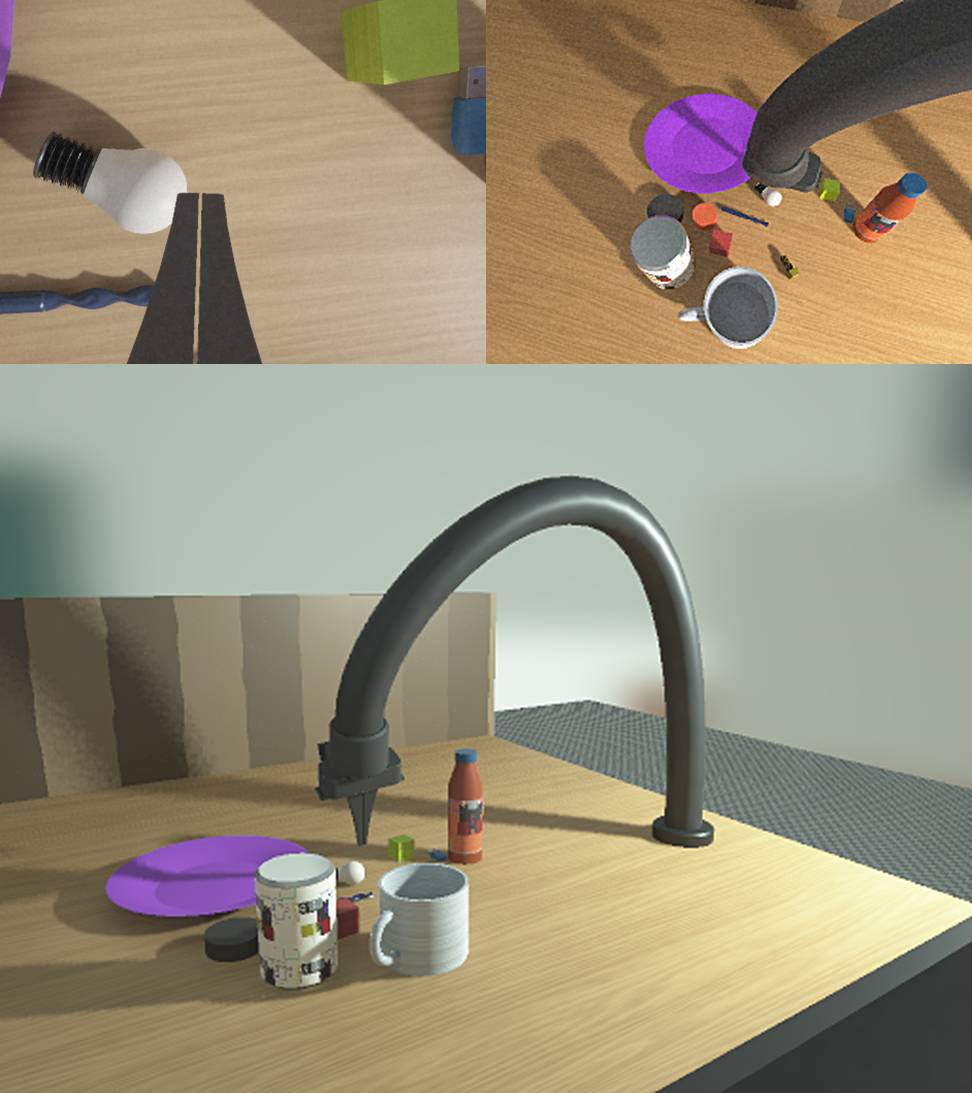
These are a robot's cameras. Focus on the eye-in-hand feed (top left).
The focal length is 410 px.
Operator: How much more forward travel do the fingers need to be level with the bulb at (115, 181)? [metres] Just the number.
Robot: 0.019
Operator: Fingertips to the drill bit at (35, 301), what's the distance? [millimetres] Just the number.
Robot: 87
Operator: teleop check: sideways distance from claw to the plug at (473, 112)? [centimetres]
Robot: 10.3 right
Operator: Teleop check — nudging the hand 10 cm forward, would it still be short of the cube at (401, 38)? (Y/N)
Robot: N.
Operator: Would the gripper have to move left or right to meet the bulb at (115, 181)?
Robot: left
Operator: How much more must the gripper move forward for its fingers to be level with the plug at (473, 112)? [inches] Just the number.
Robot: 2.2
